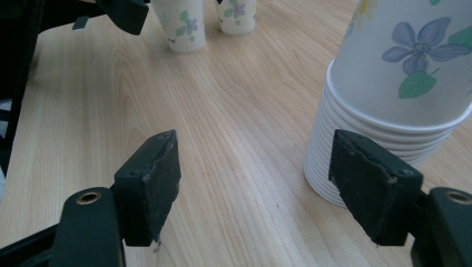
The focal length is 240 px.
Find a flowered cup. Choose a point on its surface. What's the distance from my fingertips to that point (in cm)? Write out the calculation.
Where the fingertips would meet: at (254, 147), depth ≈ 11.2 cm
Flowered cup: at (179, 13), depth ≈ 30.1 cm
Ahead = object depth − fingertip depth = 30.1 − 11.2 = 18.9 cm
Right of the fingertips ≈ -7.8 cm
Down from the fingertips ≈ -15.6 cm
Straight-line distance = √(ahead² + right² + down²) = √(18.9² + (-7.8)² + (-15.6)²) = 25.7 cm
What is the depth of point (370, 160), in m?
0.08
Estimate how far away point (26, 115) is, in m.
0.29
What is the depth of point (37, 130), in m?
0.27
